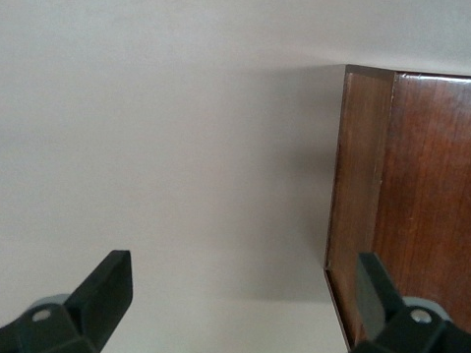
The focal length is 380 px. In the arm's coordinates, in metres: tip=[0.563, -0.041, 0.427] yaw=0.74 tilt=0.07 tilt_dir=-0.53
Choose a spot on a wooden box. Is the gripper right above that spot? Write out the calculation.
Wooden box: at (457, 175)
Spot straight below the gripper: (255, 125)
Offset right in the picture: about 0.211 m
Offset up in the picture: about -0.027 m
Picture right, in the arm's axes = (cos(yaw), sin(yaw)) = (cos(0.74), sin(0.74)) = (0.738, 0.674)
Picture up, in the arm's axes = (-sin(yaw), cos(yaw)) = (-0.674, 0.738)
Move = offset right * picture right + offset up * picture up = 0.211 * (0.738, 0.674) + (-0.027) * (-0.674, 0.738) = (0.174, 0.122) m
Target = tip + move = (0.563, -0.041) + (0.174, 0.122) = (0.737, 0.081) m
Distance to move = sqrt(0.174^2 + 0.122^2) = 0.213 m
Lined up (within 0.02 m)? 0.213 >= 0.02, so no
